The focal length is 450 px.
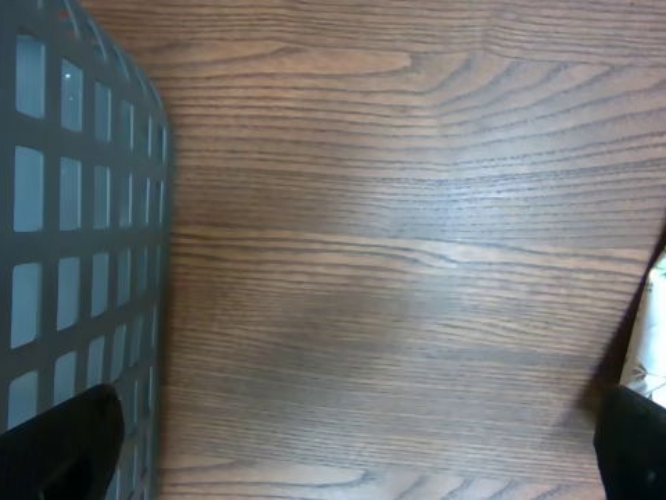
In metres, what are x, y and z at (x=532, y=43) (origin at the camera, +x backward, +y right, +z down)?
(-0.291, 0.132, -0.136)

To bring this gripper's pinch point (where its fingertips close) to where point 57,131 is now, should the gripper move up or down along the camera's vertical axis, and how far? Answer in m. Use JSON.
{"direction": "up", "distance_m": 0.076}

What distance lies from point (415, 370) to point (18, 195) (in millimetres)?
248

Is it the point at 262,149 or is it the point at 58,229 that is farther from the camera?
the point at 262,149

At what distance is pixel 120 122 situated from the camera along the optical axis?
0.706ft

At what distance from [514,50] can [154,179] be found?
9.58 inches

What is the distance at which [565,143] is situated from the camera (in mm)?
293

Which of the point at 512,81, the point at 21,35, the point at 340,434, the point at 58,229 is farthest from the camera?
the point at 340,434

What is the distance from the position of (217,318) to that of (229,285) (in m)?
0.025

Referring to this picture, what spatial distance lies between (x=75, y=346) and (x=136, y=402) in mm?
91

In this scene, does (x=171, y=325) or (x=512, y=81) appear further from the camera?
(x=171, y=325)

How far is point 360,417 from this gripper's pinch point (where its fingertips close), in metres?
0.234

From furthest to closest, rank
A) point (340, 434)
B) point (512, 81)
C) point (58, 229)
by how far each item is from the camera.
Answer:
point (340, 434) → point (512, 81) → point (58, 229)

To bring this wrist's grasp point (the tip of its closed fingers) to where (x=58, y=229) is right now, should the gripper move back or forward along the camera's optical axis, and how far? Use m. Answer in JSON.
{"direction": "forward", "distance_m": 0.071}

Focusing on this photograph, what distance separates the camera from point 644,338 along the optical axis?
0.277 m

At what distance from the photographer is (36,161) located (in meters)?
0.151

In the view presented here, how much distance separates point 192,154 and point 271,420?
7.59 inches

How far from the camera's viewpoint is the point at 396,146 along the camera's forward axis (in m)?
0.302

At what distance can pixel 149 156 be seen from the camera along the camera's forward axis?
0.260 m

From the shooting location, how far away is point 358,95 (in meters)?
0.302

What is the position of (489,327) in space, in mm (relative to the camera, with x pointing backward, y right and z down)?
(-303, 107, 53)

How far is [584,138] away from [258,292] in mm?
243

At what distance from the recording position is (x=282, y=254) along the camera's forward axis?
1.023ft

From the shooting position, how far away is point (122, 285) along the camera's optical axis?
225 mm

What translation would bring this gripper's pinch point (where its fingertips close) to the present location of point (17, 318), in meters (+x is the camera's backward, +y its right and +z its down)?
(-0.050, -0.103, -0.012)

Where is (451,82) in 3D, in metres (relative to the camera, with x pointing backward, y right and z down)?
(-0.297, 0.079, -0.111)

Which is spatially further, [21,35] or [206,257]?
[206,257]
